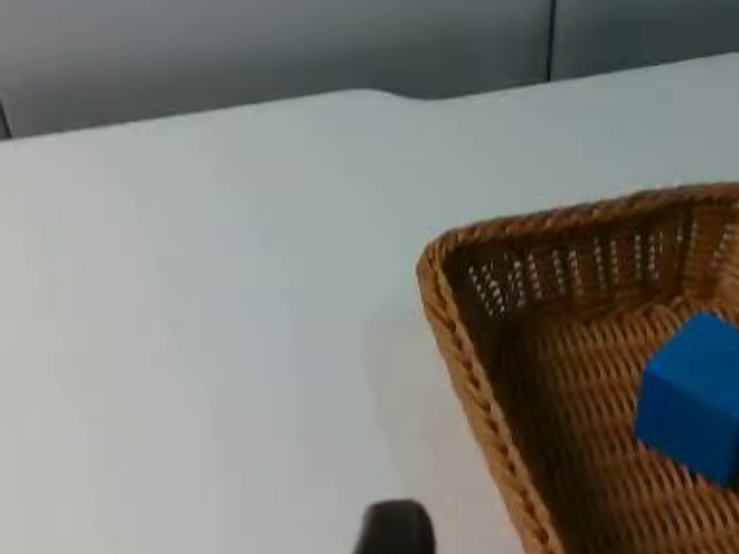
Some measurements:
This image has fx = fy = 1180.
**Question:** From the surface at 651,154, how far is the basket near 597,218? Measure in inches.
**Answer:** 6.4

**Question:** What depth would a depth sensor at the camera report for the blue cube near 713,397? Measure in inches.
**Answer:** 20.6

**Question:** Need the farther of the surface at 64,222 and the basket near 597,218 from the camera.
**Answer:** surface at 64,222

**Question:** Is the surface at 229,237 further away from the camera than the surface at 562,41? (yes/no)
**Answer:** No

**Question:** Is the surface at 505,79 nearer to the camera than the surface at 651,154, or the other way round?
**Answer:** surface at 651,154

